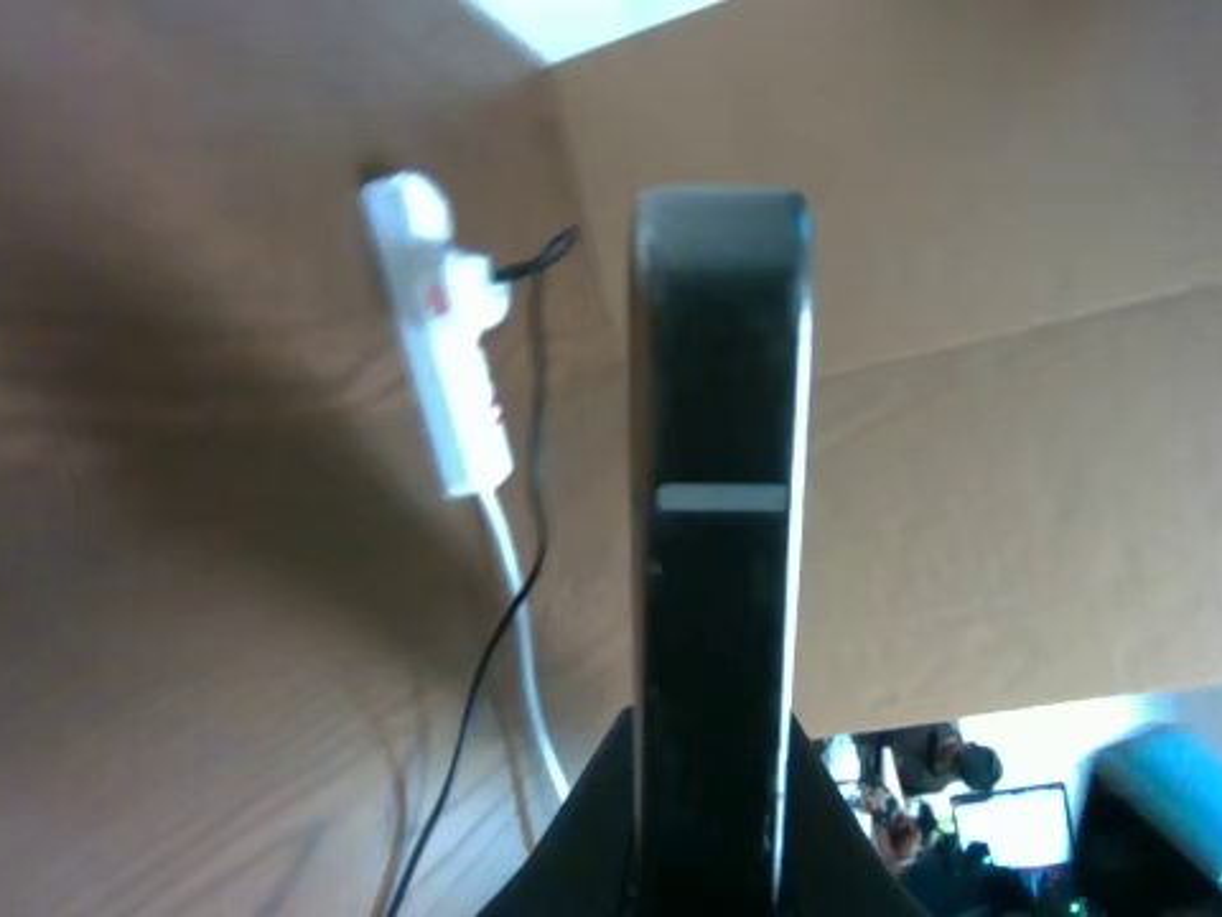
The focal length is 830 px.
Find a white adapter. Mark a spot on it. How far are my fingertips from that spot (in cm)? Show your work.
Where the fingertips would meet: pixel (700, 752), depth ≈ 9.5 cm
White adapter: pixel (451, 304), depth ≈ 49.9 cm
Forward = object depth − fingertip depth = 49.9 − 9.5 = 40.4 cm
Right of the fingertips ≈ -15.4 cm
Down from the fingertips ≈ -12.7 cm
Straight-line distance = √(forward² + right² + down²) = √(40.4² + (-15.4)² + (-12.7)²) = 45.1 cm
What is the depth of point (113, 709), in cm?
29.4
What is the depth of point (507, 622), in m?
0.58
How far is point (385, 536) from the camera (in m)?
0.47
